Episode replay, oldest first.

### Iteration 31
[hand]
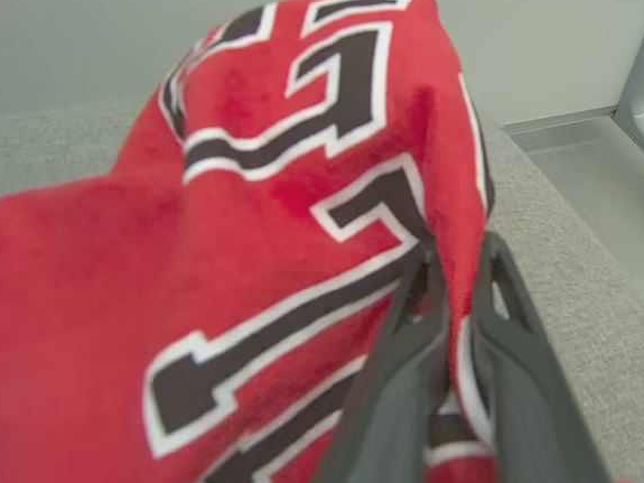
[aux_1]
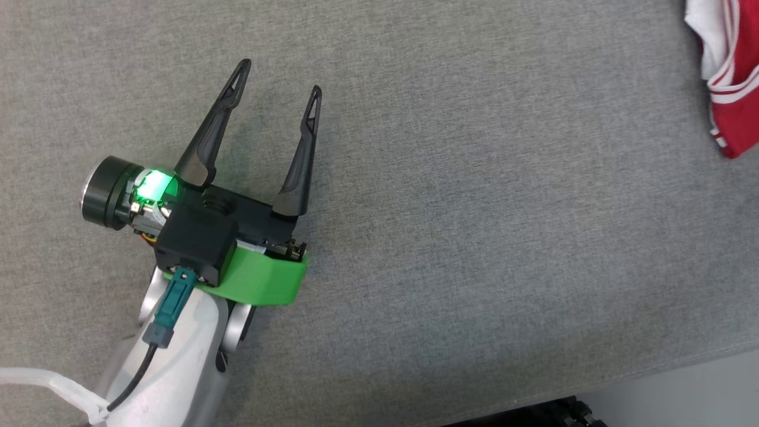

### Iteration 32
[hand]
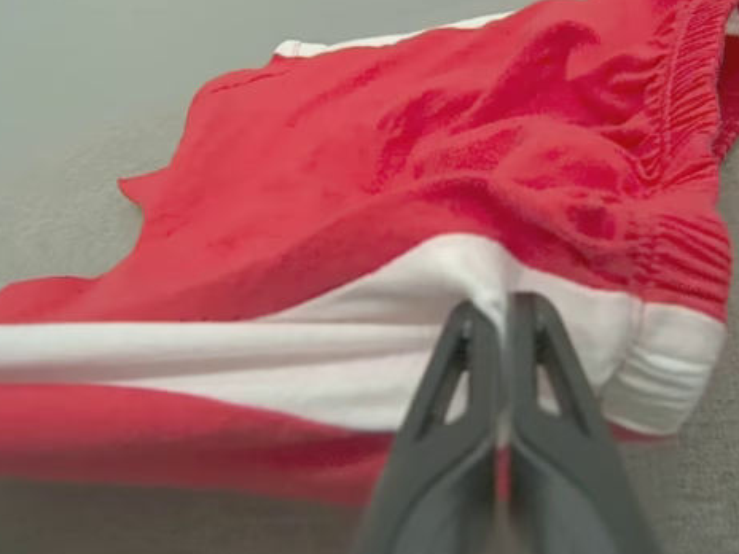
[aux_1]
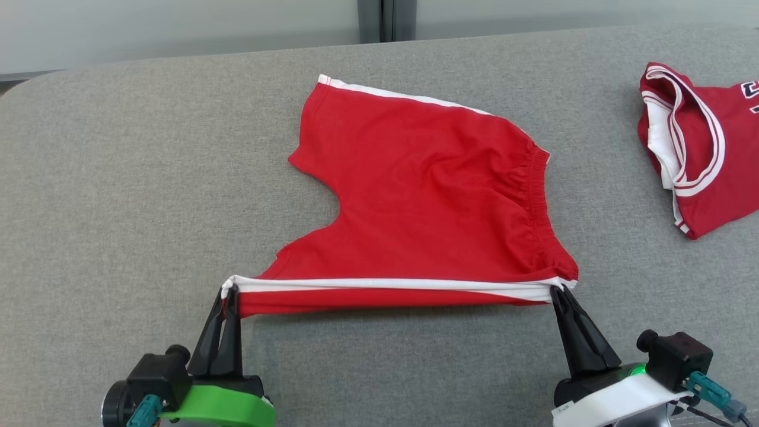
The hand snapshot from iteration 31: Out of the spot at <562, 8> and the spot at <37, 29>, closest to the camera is the spot at <37, 29>.
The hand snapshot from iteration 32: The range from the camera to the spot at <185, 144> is 38.5 centimeters.
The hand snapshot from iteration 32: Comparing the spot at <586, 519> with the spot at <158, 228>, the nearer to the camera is the spot at <586, 519>.
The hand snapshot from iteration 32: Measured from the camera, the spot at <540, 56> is 26.7 centimeters away.
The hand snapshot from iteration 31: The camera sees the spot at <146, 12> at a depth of 50.1 centimeters.
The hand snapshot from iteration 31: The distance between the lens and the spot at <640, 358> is 18.1 centimeters.
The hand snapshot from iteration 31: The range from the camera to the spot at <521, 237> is 22.2 centimeters.
